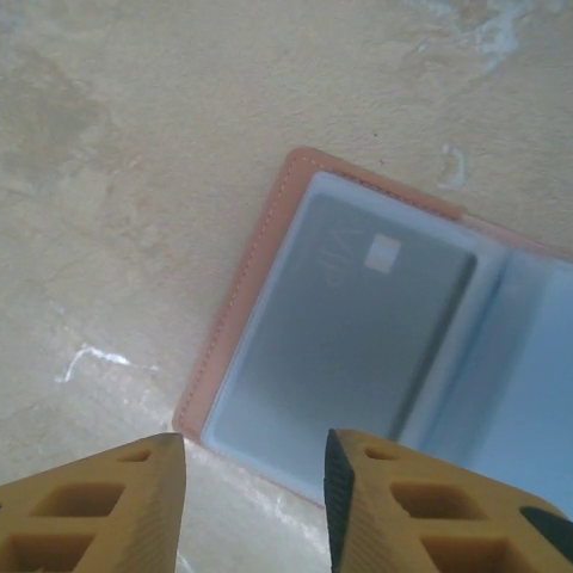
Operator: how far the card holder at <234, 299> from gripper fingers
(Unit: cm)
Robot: 7.1 cm.
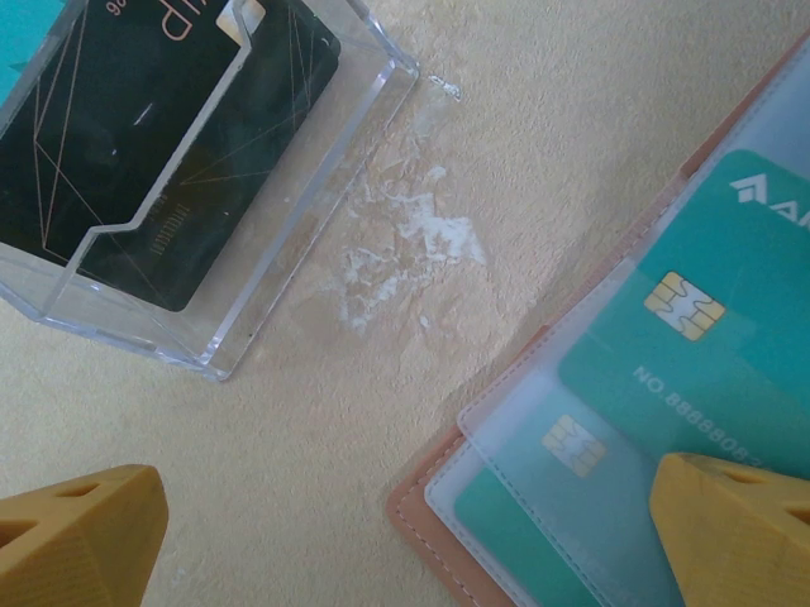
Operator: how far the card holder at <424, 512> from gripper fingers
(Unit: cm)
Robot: 2.7 cm.
